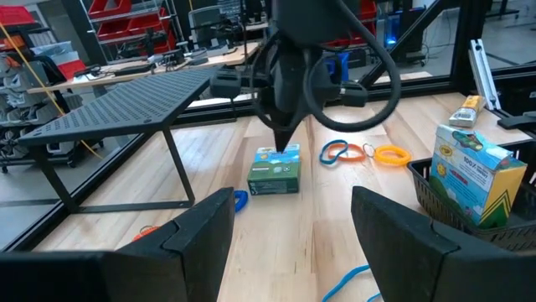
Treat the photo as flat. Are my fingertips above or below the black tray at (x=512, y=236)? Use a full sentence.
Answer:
In the photo, the fingertips are above the black tray at (x=512, y=236).
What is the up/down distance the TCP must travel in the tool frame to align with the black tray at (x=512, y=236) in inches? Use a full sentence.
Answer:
In the wrist view, the vertical jog that puts the tool tip in line with the black tray is 3.7 in down.
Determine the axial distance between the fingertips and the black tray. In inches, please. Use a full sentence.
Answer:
To be level with the black tray, the gripper must still advance 4.0 in.
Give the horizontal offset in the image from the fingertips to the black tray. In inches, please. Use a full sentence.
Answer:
Measured sideways from the fingers, the position of the black tray is 8.0 in to the right.
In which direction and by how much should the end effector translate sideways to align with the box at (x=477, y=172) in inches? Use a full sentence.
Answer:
The lateral move that lines the hand up with the box at (x=477, y=172) is 6.5 in to the right.
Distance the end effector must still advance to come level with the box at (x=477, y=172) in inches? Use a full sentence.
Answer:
Looking down the gripper's axis, the fingertips are behind the box at (x=477, y=172) by 4.4 in.
